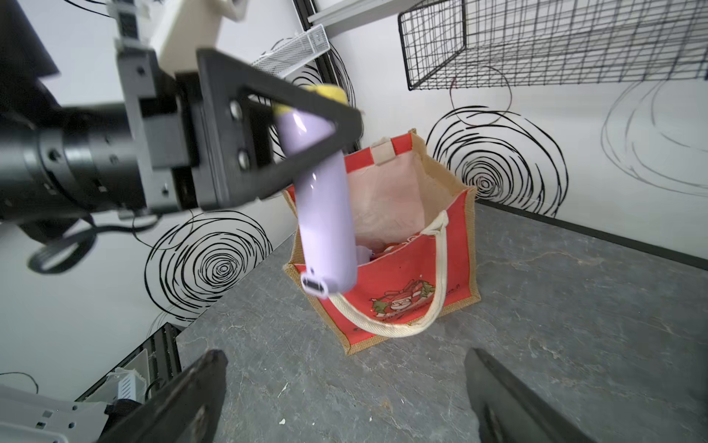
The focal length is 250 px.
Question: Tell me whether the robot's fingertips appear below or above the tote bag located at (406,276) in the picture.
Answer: below

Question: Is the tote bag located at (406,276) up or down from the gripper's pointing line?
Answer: down

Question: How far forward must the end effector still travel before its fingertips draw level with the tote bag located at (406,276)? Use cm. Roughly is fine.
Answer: 19

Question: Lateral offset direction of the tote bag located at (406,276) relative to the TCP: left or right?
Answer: right

